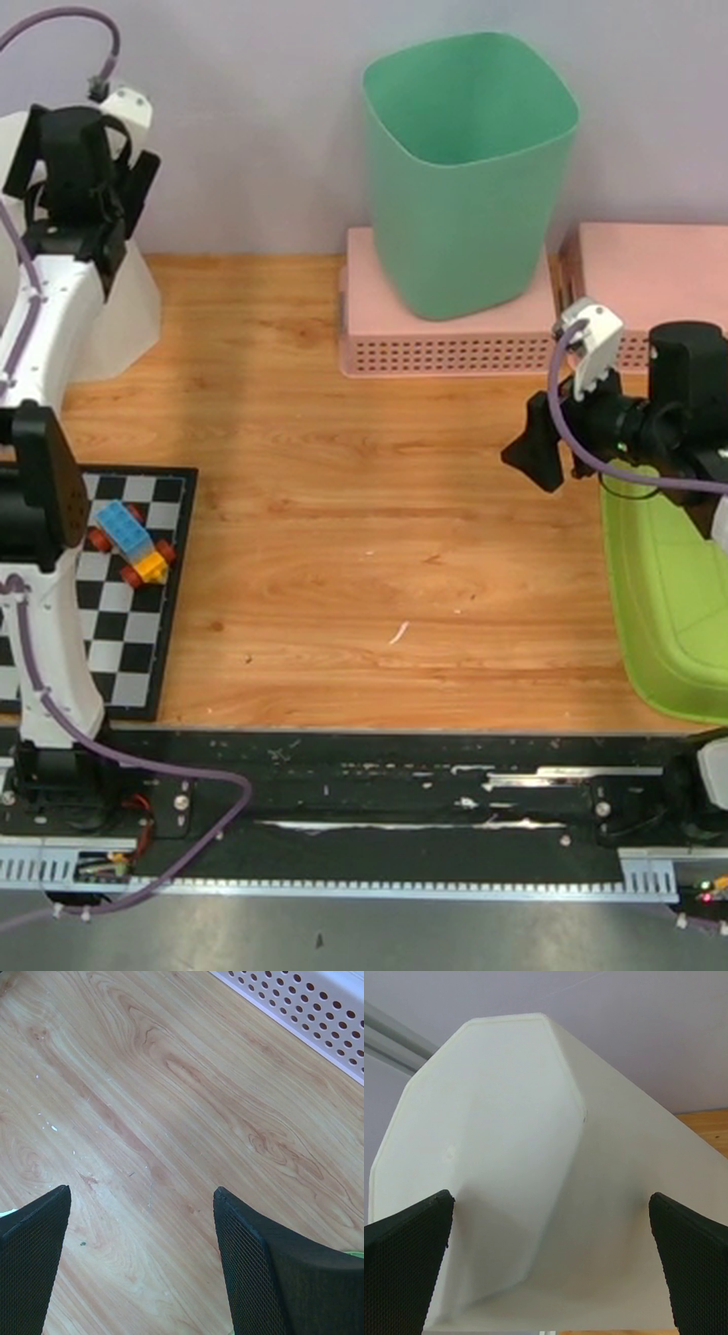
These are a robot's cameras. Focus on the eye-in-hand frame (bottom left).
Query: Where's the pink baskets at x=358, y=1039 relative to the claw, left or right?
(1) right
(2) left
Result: (1) right
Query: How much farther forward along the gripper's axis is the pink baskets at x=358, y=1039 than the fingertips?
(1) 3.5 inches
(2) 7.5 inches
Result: (2) 7.5 inches
